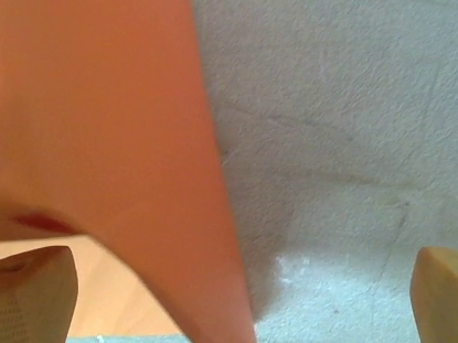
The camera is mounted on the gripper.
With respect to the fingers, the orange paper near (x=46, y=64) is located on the left.
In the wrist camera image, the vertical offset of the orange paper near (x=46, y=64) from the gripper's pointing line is 1.3 inches up.
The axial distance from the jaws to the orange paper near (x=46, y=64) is 1.3 inches.
